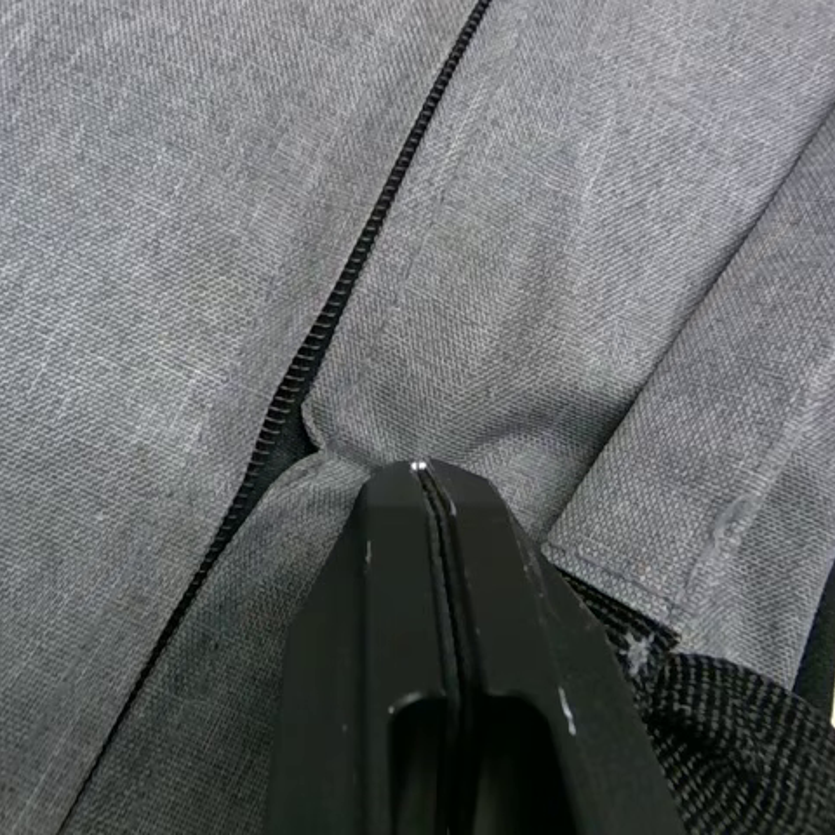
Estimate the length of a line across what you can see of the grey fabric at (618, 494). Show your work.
Actual span ≈ 7.8 cm
Edges: (333, 346), (815, 596)
Span in the image = √((815 - 333)² + (596 - 346)²) = 543 px
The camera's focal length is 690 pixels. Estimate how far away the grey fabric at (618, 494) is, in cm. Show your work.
Distance from the camera = focal length · actual span / span in the image = 690 · 7.8 / 543 = 9.9 cm
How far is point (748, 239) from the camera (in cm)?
10.9
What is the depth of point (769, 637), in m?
0.097
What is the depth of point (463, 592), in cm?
6.5
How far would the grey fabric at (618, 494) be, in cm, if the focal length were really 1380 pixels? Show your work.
Distance from the camera = focal length · actual span / span in the image = 1380 · 7.8 / 543 = 19.8 cm
